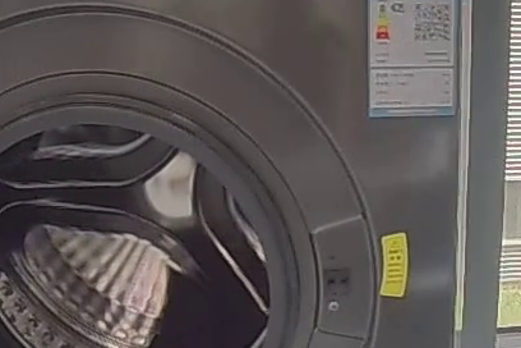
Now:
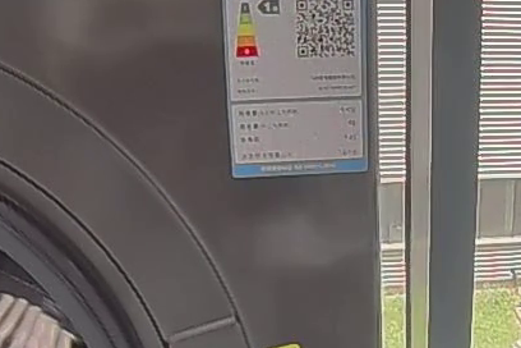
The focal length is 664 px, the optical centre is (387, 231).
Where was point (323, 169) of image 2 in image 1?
[429, 112]
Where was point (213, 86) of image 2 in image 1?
[359, 56]
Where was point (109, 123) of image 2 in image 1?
[289, 79]
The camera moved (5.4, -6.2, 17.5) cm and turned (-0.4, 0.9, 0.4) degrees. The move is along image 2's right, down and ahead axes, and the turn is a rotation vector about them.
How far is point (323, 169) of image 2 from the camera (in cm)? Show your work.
Same point in image 1: (429, 112)
Lens distortion: small
With the camera's turn undone = (429, 112) rotated by (0.4, -0.9, -0.4) degrees = (418, 107)
Disparity in x = 418 - 323 = 95 px
Pixels from centre = 418 - 387 = 31 px
Depth = (focal length · move right - pixels from centre · move ahead) / disparity = (664 · 5.4 - 31 · 17.5) / 95 = (3585.6 - 542.5) / 95 = 3043.1 / 95 = 32.0 cm
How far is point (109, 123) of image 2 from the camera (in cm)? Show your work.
Same point in image 1: (289, 79)
Lens distortion: too large to triangulate
Depth by eye ≈ 30.3 cm
